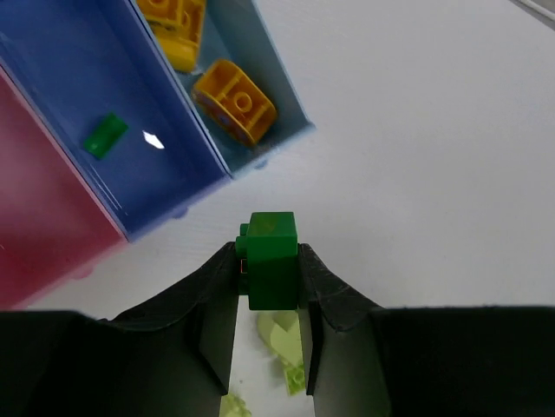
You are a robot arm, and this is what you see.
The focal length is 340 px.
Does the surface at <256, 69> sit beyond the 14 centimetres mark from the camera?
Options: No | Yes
Yes

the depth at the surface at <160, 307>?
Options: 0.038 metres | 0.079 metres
0.079 metres

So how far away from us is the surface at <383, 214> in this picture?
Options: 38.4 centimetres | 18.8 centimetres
38.4 centimetres

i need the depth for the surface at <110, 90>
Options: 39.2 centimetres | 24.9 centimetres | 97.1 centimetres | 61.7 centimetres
24.9 centimetres

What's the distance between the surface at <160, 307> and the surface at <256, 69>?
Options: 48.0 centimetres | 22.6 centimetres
22.6 centimetres

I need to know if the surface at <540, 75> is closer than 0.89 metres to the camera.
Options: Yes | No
Yes

